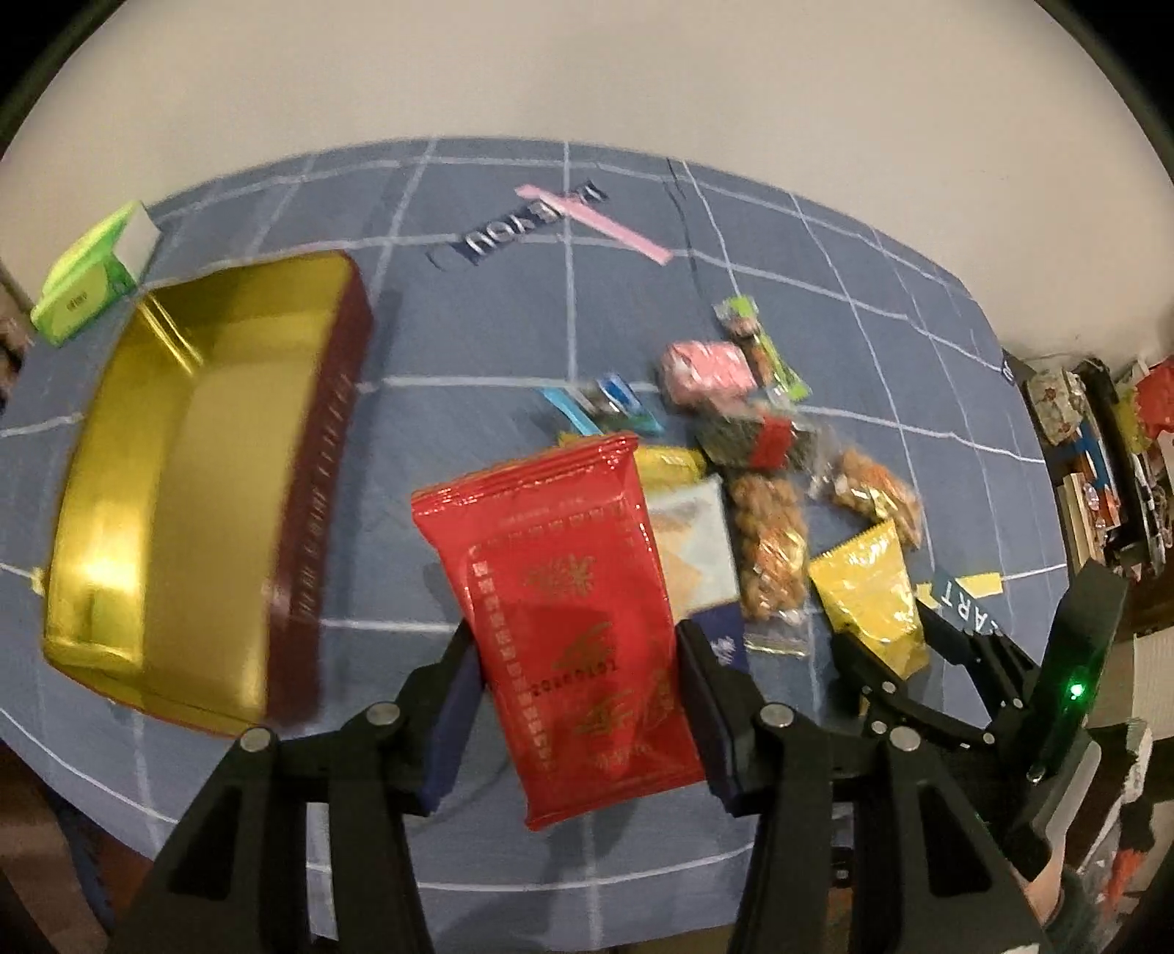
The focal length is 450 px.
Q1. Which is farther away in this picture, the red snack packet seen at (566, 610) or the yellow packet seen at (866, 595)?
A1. yellow packet

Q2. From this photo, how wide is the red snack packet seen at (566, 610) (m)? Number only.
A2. 0.048

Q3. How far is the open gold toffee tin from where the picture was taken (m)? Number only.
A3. 0.171

